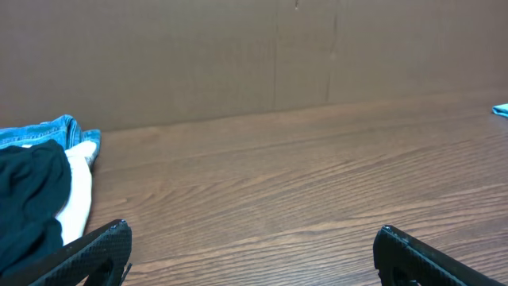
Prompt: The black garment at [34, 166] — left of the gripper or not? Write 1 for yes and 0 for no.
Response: 1

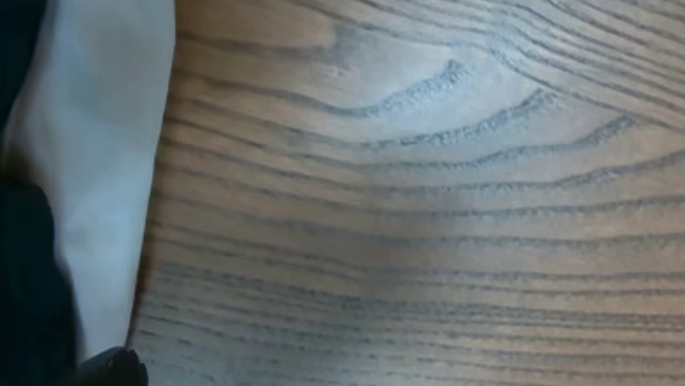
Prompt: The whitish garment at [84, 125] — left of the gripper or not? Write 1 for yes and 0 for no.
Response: 1

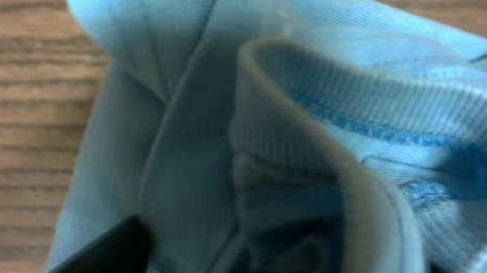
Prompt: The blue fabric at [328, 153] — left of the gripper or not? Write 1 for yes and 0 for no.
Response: 0

